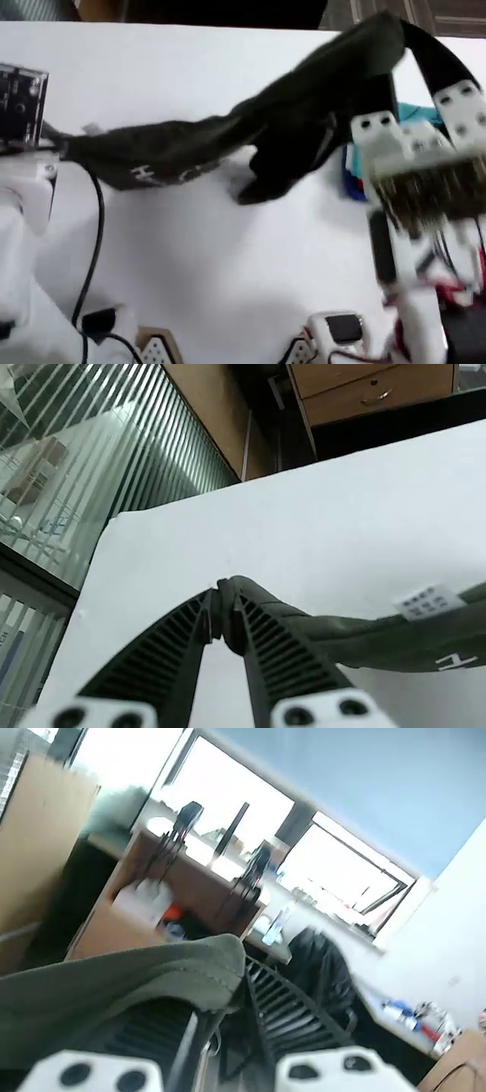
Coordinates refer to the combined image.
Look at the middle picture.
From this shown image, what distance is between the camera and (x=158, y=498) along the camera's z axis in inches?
41.59

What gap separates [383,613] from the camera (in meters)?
0.378

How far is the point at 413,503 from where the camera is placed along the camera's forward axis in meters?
0.440

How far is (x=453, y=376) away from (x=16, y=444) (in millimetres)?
1249

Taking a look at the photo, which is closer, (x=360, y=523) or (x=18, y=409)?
(x=360, y=523)

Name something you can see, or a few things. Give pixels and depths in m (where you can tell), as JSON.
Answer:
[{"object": "white table", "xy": [319, 539], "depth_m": 0.467}, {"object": "brown wooden panel", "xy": [209, 425]}]

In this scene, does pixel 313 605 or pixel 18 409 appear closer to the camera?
pixel 313 605

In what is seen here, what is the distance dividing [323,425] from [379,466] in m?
0.913

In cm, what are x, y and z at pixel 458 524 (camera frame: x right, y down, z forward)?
(25.0, -2.6, 39.9)

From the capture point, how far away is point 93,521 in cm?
82.7

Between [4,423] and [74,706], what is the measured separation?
812 millimetres

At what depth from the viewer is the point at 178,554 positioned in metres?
0.573

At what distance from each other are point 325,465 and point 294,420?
4.812 ft

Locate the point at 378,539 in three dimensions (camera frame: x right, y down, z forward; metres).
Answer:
(0.170, -0.010, 0.431)

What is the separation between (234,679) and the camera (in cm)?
40.7

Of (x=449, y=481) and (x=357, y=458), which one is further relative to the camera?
(x=357, y=458)

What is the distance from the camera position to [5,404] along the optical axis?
2.298 ft

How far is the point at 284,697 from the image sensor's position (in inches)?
3.11
